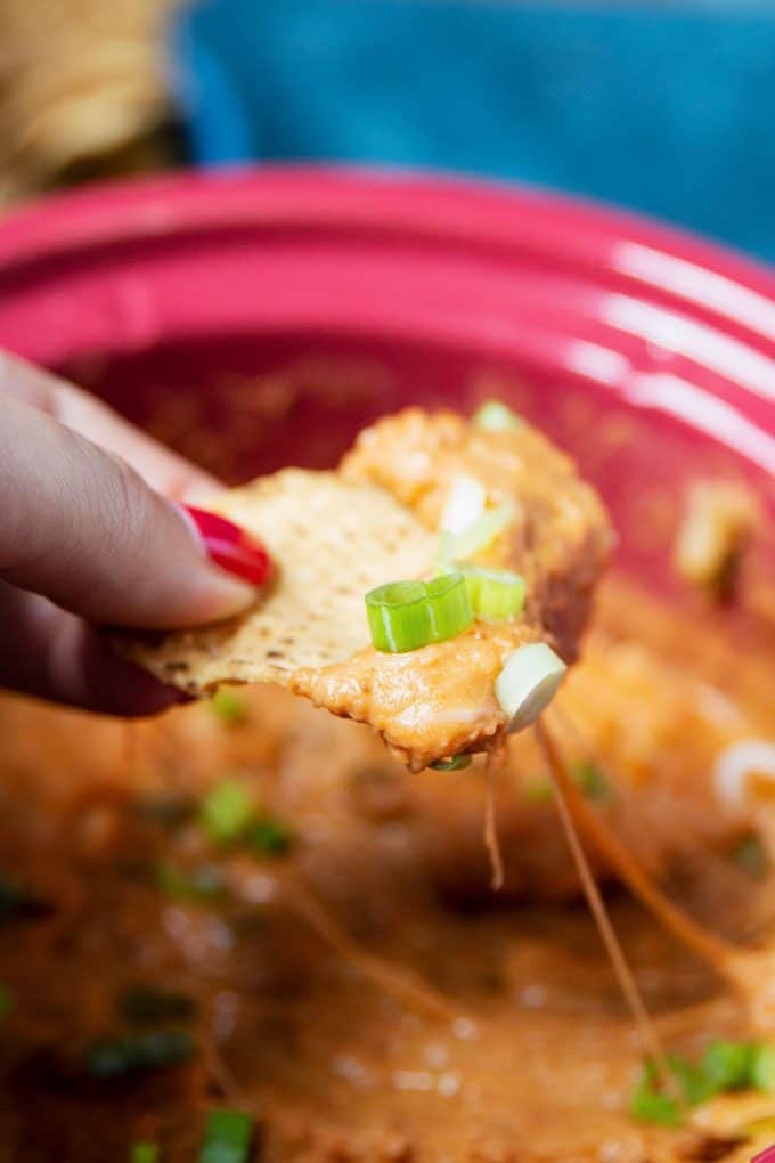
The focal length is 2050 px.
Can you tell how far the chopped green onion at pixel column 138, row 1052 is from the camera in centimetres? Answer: 27.8
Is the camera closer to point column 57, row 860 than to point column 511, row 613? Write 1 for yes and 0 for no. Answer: 0
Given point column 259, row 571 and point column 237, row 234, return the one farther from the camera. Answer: point column 237, row 234
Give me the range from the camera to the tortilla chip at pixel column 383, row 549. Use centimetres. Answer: 24.1
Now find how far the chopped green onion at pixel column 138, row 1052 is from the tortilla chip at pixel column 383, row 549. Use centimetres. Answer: 8.4
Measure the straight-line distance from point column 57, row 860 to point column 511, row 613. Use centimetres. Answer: 11.5
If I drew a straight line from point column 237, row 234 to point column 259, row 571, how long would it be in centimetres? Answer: 10.2
